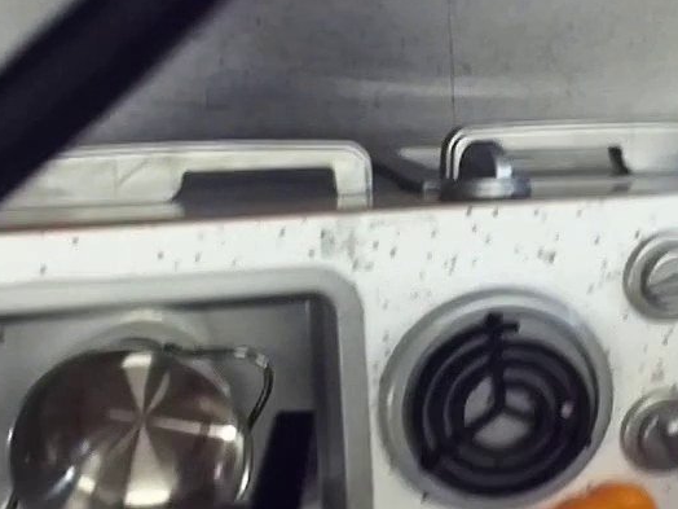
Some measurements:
- Out of the spot at pixel x=280, y=469 and the spot at pixel x=648, y=337, which is closer in?
Options: the spot at pixel x=280, y=469 | the spot at pixel x=648, y=337
- the spot at pixel x=280, y=469
- Out of the grey rectangular sink seen at x=352, y=411 and the spot at pixel x=643, y=64, which is closer in?
Options: the spot at pixel x=643, y=64 | the grey rectangular sink seen at x=352, y=411
- the grey rectangular sink seen at x=352, y=411
- Out of the spot at pixel x=130, y=154 and the spot at pixel x=146, y=360, which is closer in?
Options: the spot at pixel x=130, y=154 | the spot at pixel x=146, y=360
- the spot at pixel x=146, y=360
